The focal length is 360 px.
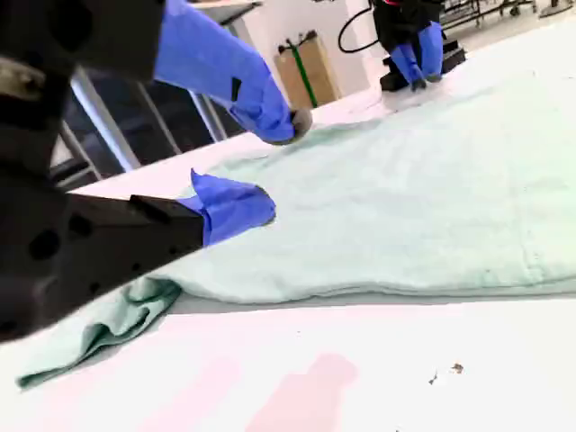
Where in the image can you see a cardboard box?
(310,67)

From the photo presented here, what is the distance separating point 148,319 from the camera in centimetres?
16.2

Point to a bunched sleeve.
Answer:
[108,328]
